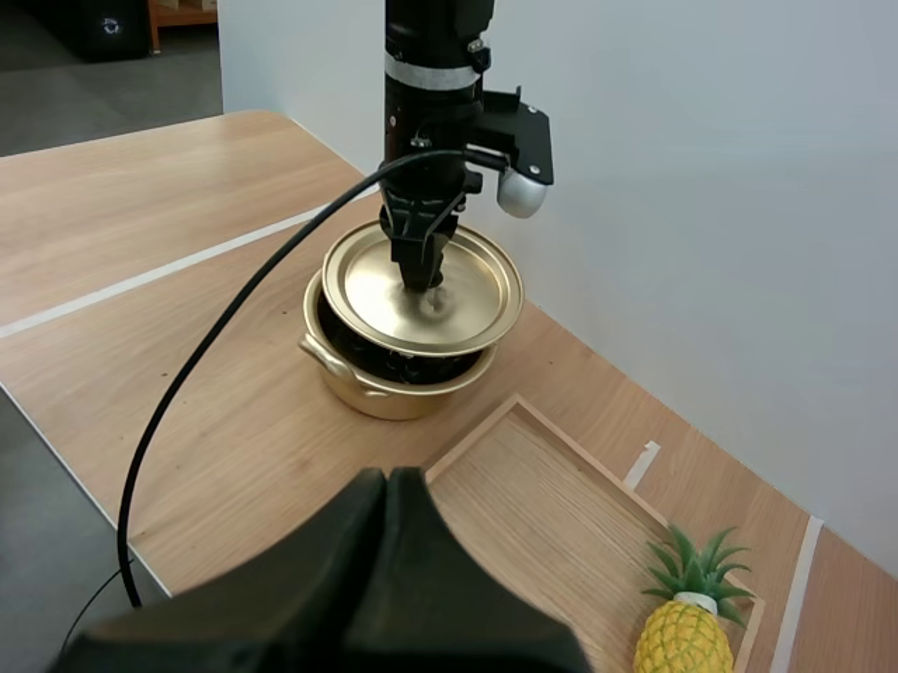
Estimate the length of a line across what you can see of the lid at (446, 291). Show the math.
True size ≈ 16.5 cm
Edge pixels: (323, 283), (522, 296)
Apparent size = √((522 - 323)² + (296 - 283)²) = 199 px
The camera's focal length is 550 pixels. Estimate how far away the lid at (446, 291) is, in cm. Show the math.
Distance = focal length × true size / apparent size = 550 × 16.5 / 199 = 45.6 cm
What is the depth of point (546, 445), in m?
0.49
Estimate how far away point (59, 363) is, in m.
0.42
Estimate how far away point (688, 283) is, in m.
0.51
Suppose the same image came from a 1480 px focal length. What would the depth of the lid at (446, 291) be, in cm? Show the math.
Distance = focal length × true size / apparent size = 1480 × 16.5 / 199 = 122.7 cm
